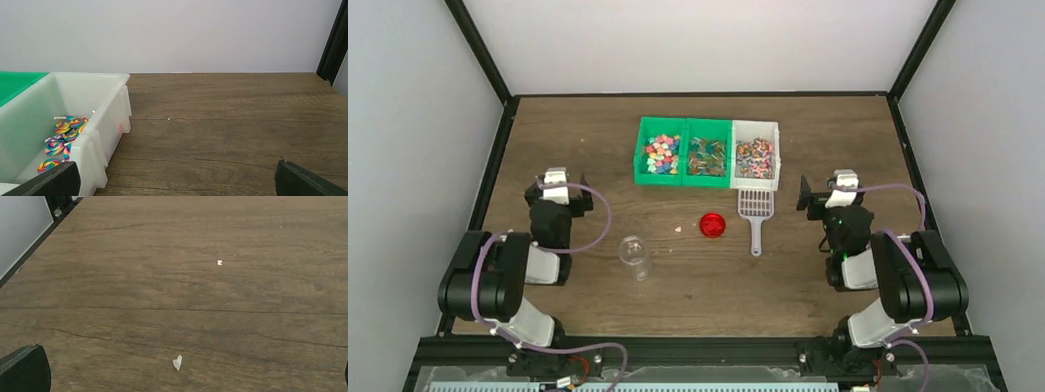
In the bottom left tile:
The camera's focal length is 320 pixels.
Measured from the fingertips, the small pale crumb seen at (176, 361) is 147 millimeters away.
